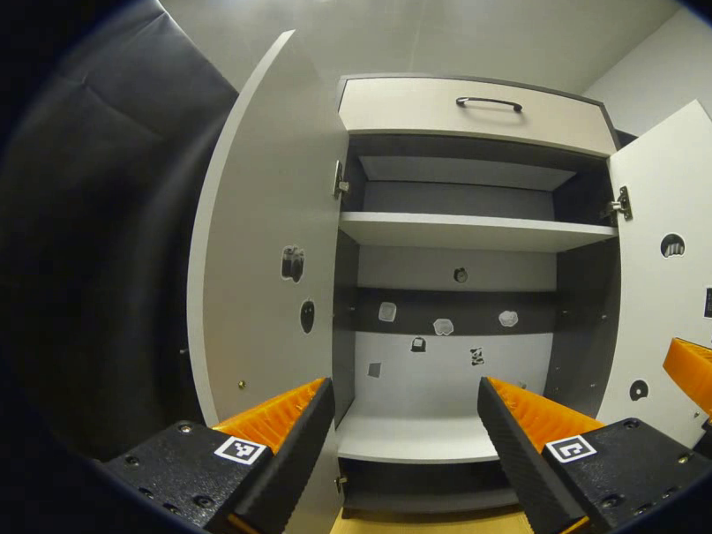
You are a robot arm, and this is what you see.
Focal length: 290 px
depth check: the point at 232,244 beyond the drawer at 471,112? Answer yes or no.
No.

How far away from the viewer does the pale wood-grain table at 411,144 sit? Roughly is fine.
I'd need a view that shows the pale wood-grain table, and this one doesn't.

